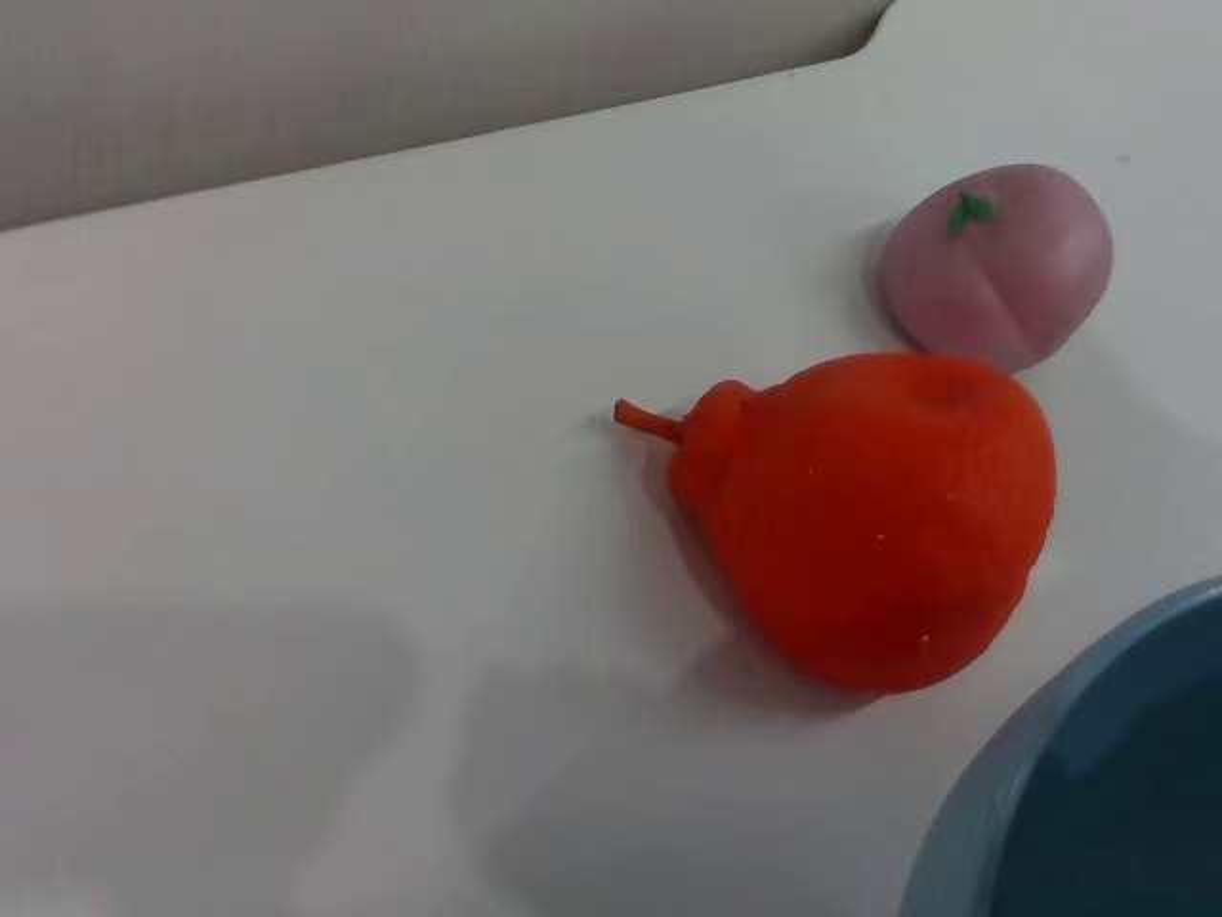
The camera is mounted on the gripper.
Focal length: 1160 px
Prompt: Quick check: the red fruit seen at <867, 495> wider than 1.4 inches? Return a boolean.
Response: true

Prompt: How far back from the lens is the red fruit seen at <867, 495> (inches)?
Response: 9.7 inches

